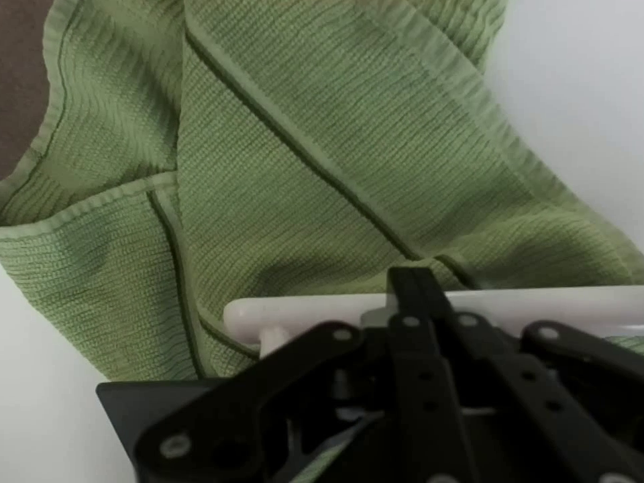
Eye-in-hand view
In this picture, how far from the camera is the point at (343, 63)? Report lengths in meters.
0.196 meters
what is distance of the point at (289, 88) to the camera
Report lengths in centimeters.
20.1 centimeters
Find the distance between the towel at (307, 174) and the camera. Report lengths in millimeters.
212 millimeters
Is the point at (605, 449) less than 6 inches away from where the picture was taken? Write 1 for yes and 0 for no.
1
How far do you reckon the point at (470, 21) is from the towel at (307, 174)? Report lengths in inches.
3.5 inches
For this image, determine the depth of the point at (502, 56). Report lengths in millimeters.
216 millimeters
